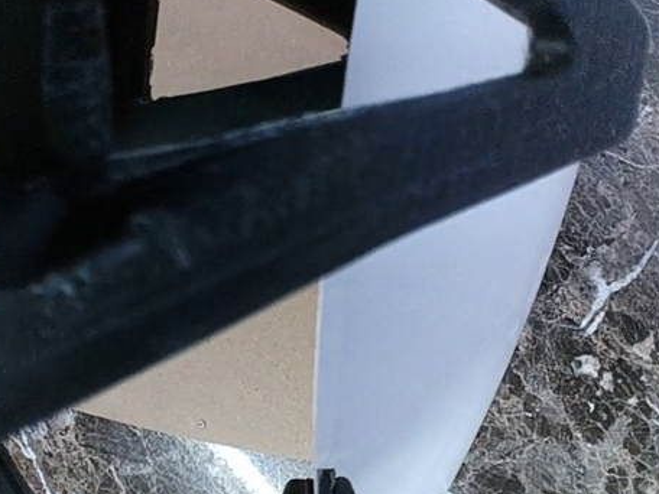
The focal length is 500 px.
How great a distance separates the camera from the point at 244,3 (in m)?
0.328

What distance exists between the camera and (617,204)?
25.0 centimetres

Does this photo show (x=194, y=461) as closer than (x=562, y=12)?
No

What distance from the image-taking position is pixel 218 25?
328 mm

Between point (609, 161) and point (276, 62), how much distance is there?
0.711 ft

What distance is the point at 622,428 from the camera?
22.5 centimetres

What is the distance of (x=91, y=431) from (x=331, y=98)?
0.288 meters

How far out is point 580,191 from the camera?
25.6 centimetres

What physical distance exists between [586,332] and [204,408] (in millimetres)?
218

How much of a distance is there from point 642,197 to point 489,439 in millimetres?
162

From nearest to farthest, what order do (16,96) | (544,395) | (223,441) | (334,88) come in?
(16,96), (334,88), (544,395), (223,441)

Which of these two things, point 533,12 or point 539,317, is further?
point 539,317

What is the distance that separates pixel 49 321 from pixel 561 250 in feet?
0.875

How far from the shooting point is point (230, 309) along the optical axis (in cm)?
3.6

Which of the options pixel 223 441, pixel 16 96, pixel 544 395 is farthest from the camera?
pixel 223 441

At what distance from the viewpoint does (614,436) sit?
22.5cm

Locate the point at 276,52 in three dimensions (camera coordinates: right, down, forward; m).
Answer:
(-0.035, -0.129, 0.311)

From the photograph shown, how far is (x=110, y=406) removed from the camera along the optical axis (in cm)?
28.3

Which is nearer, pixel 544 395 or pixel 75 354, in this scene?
pixel 75 354

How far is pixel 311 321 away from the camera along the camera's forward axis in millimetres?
269

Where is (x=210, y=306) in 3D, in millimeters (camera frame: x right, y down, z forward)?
(-9, 4, 35)

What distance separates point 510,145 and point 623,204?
9.99 inches

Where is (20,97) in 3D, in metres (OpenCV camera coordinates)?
(-0.020, -0.010, 0.027)
